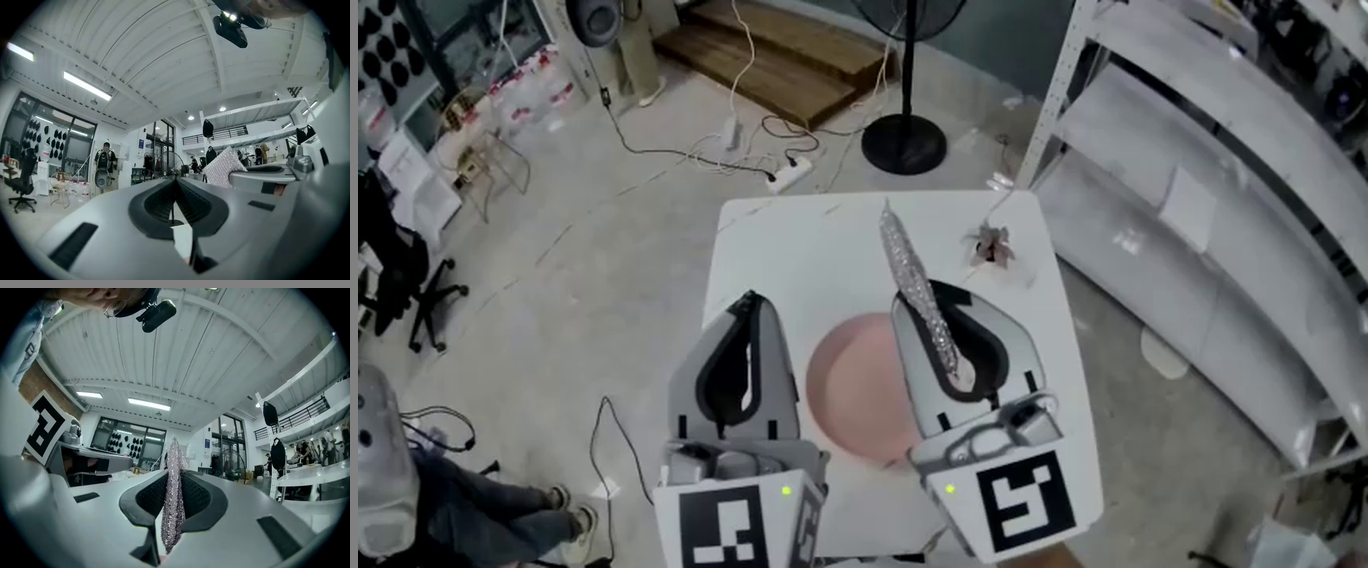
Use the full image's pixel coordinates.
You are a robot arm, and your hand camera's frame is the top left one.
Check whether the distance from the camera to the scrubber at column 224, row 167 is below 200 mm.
Yes
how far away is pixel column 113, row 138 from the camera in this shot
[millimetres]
Roughly 2905 mm from the viewpoint.
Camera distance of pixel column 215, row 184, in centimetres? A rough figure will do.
14 cm.
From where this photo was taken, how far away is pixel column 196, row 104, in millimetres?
Estimated at 2005 mm.
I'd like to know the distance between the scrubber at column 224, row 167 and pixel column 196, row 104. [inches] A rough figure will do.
They're about 85 in apart.
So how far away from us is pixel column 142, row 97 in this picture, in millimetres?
I'd estimate 2021 mm.
